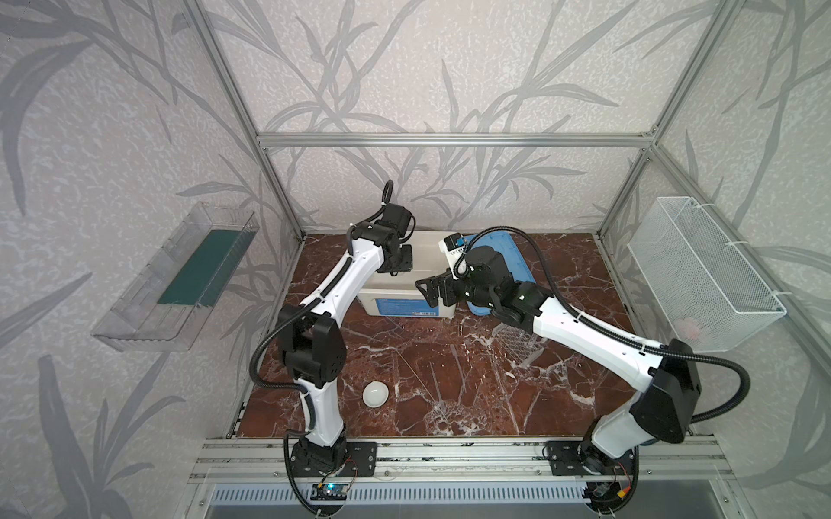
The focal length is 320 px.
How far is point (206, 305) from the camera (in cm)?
61.9
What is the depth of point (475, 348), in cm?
93.8
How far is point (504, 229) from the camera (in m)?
0.655
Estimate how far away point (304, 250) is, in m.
1.192
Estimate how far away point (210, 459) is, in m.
0.767
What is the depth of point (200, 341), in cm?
77.0
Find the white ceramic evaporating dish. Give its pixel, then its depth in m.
(375, 394), 0.839 m
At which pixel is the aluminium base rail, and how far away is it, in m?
(218, 460), 0.766 m
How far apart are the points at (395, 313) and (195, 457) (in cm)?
58.2
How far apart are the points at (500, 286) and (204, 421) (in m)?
0.789
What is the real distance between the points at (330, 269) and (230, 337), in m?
0.365
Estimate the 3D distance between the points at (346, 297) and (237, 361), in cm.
59.5
